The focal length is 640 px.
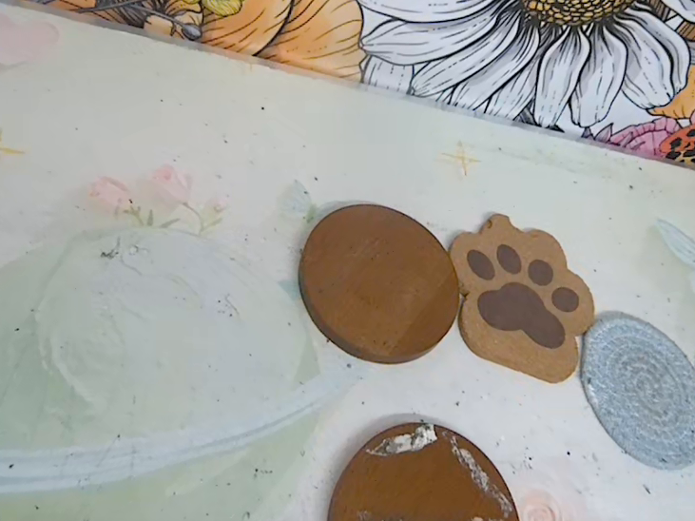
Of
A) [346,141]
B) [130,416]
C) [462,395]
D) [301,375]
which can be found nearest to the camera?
[130,416]

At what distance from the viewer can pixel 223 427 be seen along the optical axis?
0.354 m

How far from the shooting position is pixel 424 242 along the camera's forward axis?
451 mm

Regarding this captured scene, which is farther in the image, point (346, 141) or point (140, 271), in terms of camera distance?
point (346, 141)

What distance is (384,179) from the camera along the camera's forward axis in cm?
48.7

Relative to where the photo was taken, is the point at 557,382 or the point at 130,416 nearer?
the point at 130,416

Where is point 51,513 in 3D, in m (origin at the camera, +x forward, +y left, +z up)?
(0.313, 0.134, -0.108)

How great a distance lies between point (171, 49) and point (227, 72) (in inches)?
1.69

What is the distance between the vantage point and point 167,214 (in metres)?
0.415

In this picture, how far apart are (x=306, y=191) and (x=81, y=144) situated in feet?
0.478

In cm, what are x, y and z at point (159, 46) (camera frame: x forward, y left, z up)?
(49.0, 13.8, 15.0)

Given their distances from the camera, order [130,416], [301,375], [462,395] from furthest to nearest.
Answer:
1. [462,395]
2. [301,375]
3. [130,416]

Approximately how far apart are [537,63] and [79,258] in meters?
0.395

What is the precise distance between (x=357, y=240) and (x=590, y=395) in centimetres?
18.7

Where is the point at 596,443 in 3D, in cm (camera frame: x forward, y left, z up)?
(41.6, -16.7, -11.3)

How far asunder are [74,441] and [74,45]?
0.268m

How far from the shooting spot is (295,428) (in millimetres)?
365

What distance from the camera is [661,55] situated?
54.1 centimetres

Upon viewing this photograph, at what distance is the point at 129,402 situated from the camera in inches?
13.66

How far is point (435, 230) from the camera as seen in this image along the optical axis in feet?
1.556

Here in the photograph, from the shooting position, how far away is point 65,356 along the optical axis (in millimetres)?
351

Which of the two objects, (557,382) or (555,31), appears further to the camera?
(555,31)

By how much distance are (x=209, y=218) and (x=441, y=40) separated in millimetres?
247
